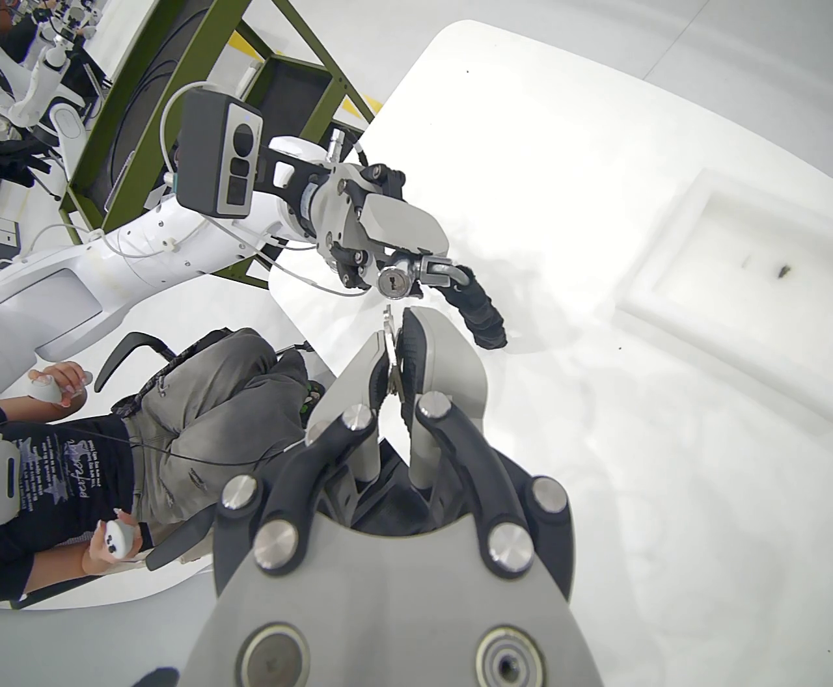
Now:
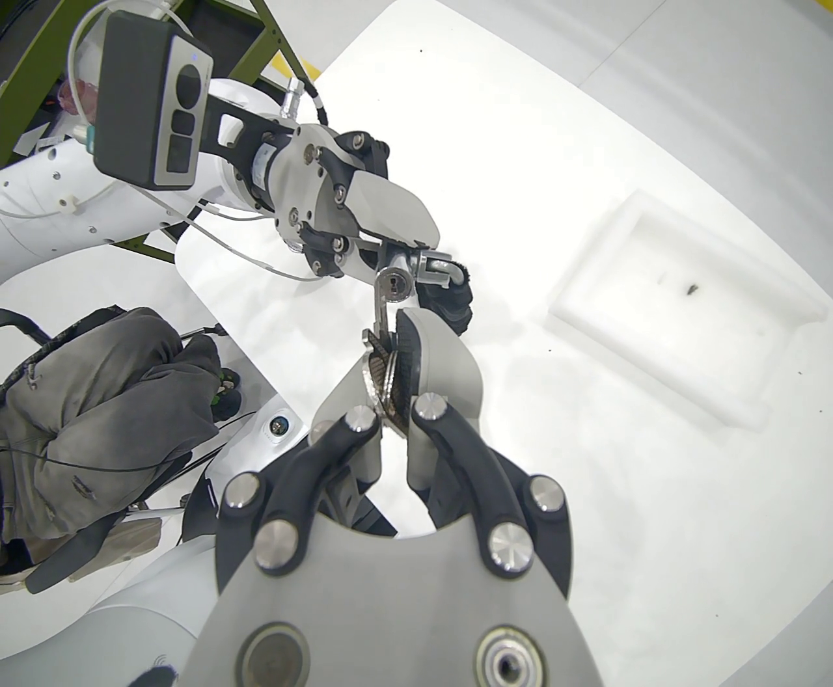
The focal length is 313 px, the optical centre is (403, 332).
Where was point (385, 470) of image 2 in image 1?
hidden
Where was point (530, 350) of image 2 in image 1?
[597, 348]
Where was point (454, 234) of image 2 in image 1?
[510, 238]
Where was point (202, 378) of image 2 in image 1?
[292, 387]
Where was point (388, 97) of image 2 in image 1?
[441, 119]
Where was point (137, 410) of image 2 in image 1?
[241, 413]
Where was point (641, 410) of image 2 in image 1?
[733, 410]
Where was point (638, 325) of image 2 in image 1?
[722, 315]
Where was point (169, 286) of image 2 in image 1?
[267, 310]
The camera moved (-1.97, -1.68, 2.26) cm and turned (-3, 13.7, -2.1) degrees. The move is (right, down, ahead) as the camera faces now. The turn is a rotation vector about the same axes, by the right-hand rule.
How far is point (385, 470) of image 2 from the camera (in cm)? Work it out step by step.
Same point in image 1: hidden, so can't triangulate
Depth ≈ 41.9 cm
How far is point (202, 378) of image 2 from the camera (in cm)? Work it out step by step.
Same point in image 1: (292, 387)
Lens distortion: small
Corrected for the turn = (292, 387) rotated by (3, -13.7, 2.1) degrees = (197, 370)
Shift in y = 370 − 378 = -8 px, too small to triangulate
Depth ≈ 71.1 cm
